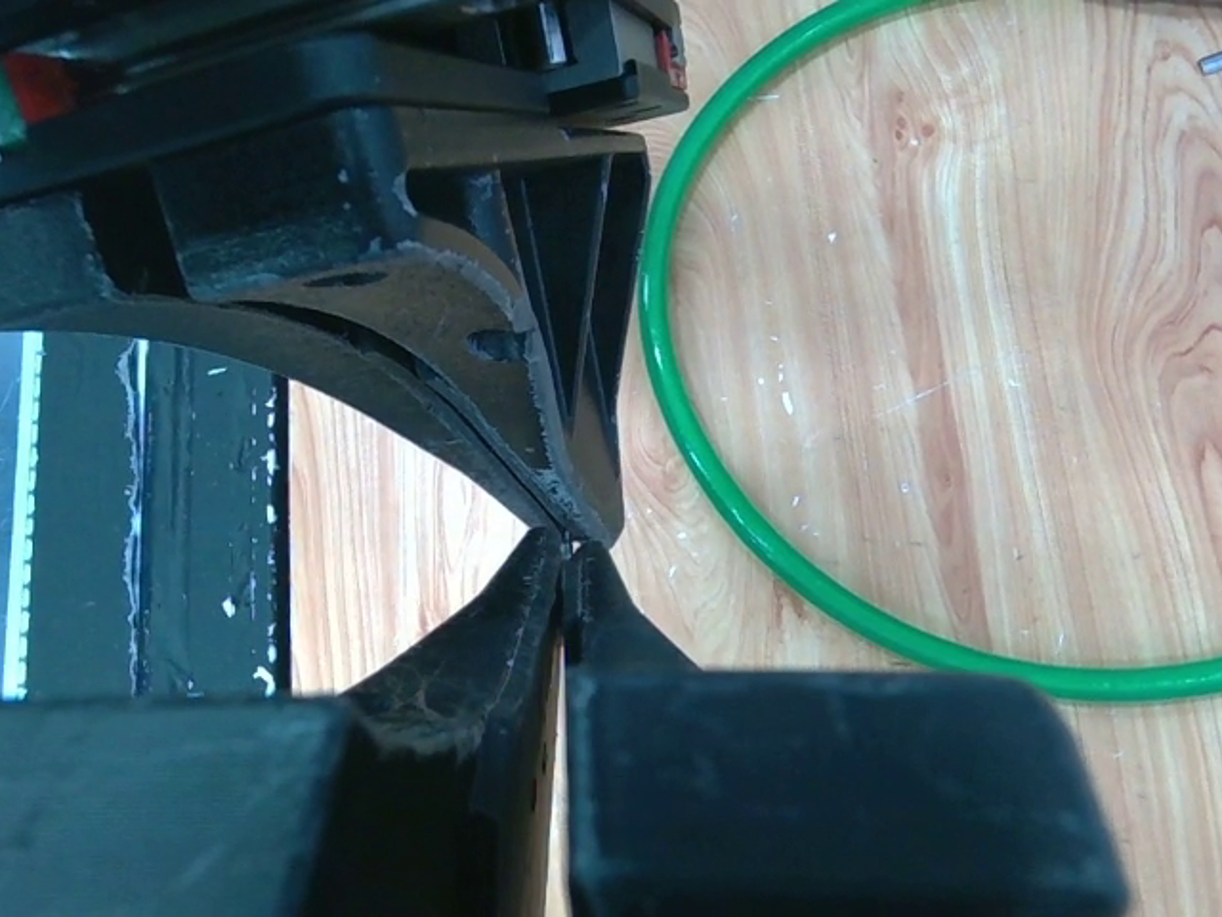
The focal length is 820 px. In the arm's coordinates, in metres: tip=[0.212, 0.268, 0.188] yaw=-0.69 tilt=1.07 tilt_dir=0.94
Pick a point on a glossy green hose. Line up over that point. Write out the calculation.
Glossy green hose: at (1161, 682)
Spot straight below the gripper: (644, 584)
Gap right in the image ≈ 0.174 m
Gap up in the image ≈ -0.035 m
Image right, in the arm's axes = (cos(yaw), sin(yaw)) = (cos(-0.69), sin(-0.69)) = (0.771, -0.637)
Image up, in the arm's axes = (-sin(yaw), cos(yaw)) = (0.637, 0.771)
Move = gap right × image right + gap up × image up = 0.174 × (0.771, -0.637) + (-0.035) × (0.637, 0.771) = (0.112, -0.138) m
Target = tip + move = (0.212, 0.268) + (0.112, -0.138) = (0.324, 0.130) m
Length of the move = √(0.112² + (-0.138)²) = 0.178 m
Lined up before moving (within 0.02 m)? 0.178 ≥ 0.02, so no
